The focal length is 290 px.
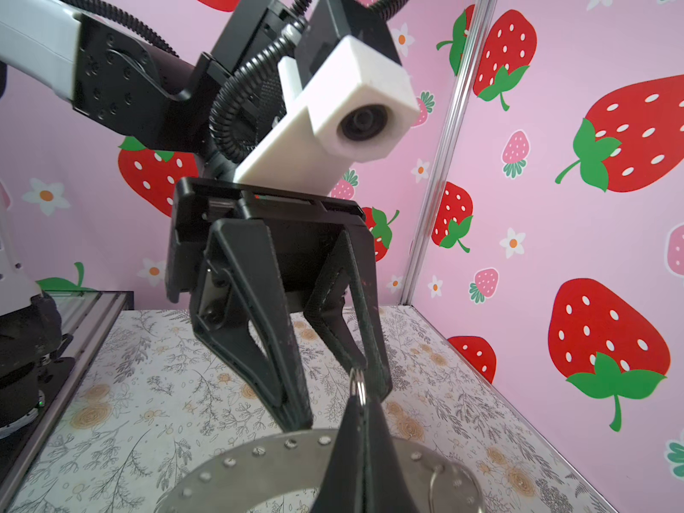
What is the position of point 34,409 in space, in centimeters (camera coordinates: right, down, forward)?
(-37.4, 17.5, 38.7)

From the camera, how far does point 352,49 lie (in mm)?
85

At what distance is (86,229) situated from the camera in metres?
0.61

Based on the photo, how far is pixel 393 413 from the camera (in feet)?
1.62

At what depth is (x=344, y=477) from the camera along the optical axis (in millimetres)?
64

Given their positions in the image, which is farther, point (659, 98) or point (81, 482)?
point (659, 98)

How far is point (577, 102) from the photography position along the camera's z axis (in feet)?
1.65

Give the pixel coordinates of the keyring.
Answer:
(358, 387)

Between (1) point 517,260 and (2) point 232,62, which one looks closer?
(2) point 232,62

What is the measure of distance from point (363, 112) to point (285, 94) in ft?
0.11

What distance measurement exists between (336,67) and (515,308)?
2.142ft

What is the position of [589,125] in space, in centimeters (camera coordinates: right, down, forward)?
(45.2, -22.5, 48.3)

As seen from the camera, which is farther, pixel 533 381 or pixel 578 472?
pixel 533 381

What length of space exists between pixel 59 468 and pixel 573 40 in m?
1.00

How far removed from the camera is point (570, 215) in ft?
1.66

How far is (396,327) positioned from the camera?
0.75 m

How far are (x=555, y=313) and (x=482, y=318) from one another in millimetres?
171

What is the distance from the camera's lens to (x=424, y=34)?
0.69m
